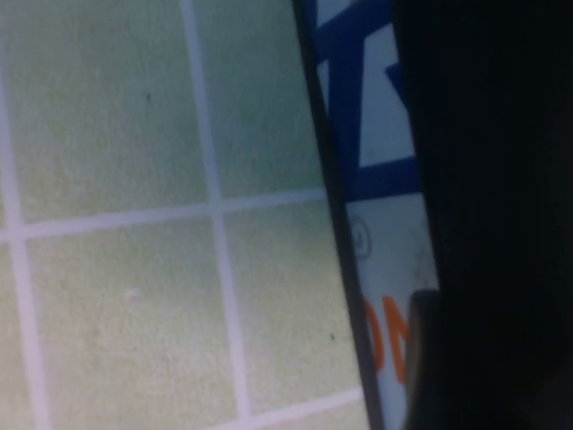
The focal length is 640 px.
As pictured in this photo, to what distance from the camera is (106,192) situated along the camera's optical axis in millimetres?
130

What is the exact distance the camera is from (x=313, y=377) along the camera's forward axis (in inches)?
5.70

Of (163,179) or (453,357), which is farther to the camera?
(163,179)

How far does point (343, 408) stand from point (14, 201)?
0.083 metres

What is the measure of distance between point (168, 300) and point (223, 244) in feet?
0.055

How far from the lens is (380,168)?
13.5cm

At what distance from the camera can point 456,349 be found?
0.091m

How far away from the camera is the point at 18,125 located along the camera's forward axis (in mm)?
124

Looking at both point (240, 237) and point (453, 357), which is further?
point (240, 237)

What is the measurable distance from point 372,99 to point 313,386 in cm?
6.5

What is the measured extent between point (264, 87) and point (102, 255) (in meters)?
0.052

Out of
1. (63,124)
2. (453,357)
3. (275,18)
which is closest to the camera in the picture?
(453,357)

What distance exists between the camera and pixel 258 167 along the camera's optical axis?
5.65 inches

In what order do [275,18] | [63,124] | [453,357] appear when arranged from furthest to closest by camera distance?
1. [275,18]
2. [63,124]
3. [453,357]

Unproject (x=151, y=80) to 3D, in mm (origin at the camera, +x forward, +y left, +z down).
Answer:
(135, 28, -28)

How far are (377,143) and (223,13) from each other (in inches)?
1.78

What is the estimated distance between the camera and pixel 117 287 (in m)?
0.129

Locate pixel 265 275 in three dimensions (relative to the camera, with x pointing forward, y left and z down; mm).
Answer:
(142, 5, 13)

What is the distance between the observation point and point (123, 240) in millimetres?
130

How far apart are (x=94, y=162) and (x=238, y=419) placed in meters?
0.062

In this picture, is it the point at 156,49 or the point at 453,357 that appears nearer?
the point at 453,357

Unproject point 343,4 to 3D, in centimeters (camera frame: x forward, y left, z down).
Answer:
(13.7, -1.2, -4.5)

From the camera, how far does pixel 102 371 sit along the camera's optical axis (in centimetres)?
12.7
